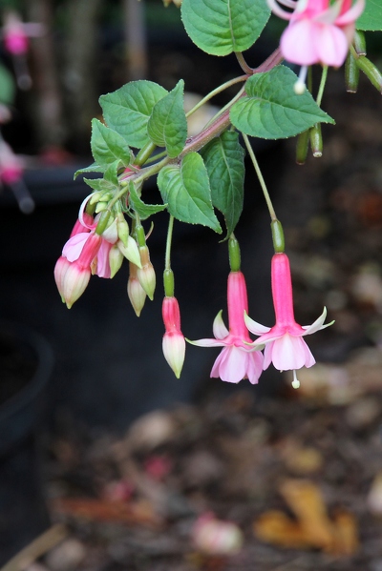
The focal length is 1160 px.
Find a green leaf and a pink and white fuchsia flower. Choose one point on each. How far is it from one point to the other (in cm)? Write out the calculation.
Green leaf: pixel (225, 175), depth ~ 38.3 cm
Pink and white fuchsia flower: pixel (285, 326), depth ~ 40.8 cm
Offset in the image plane ~ 5.5 cm
Depth offset = 40.8 - 38.3 = 2.5 cm
Total distance = sqrt(offset in the image plane**2 + depth offset**2) = sqrt(5.5**2 + 2.5**2) = 6.0 cm
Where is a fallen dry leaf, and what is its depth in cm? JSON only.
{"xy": [109, 511], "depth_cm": 81.4}
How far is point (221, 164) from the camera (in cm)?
38.2
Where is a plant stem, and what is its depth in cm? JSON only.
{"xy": [260, 178], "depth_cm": 39.6}
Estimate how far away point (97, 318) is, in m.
0.885
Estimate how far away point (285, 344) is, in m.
0.404
